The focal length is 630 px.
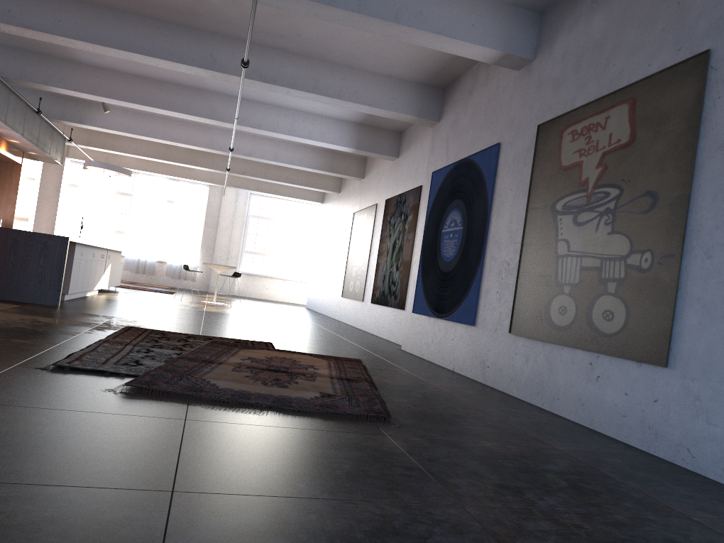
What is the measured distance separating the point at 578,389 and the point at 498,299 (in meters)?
1.79

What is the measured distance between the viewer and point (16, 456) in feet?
7.81

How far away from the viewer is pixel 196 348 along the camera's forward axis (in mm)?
6076

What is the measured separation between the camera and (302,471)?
2.65m

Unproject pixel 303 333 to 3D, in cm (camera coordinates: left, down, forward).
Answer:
(92, 98, 990)

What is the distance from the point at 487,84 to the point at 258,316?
6.95 m

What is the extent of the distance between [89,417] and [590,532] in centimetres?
234

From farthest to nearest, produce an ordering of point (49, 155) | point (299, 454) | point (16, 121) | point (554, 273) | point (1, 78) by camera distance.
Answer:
1. point (49, 155)
2. point (16, 121)
3. point (1, 78)
4. point (554, 273)
5. point (299, 454)

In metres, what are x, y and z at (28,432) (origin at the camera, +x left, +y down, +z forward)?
(1.41, 0.68, 2.71)

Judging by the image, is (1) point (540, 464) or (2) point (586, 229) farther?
(2) point (586, 229)

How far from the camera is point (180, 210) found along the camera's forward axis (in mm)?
22364

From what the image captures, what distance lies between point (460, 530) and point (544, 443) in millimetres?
1893

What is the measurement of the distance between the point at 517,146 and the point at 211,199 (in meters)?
17.4

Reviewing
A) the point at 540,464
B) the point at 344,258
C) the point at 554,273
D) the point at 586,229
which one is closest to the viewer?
the point at 540,464

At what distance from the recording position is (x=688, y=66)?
4.26 meters

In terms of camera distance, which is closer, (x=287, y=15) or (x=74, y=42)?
(x=287, y=15)

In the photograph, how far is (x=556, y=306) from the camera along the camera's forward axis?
543 centimetres

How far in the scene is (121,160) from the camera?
63.4 feet

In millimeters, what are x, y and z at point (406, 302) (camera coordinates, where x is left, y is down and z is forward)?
(-740, 521, 10430)

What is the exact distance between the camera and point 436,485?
8.85 ft

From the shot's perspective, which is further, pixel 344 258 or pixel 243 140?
pixel 344 258

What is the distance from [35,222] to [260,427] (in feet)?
58.7

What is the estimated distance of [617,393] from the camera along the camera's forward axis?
4.48m
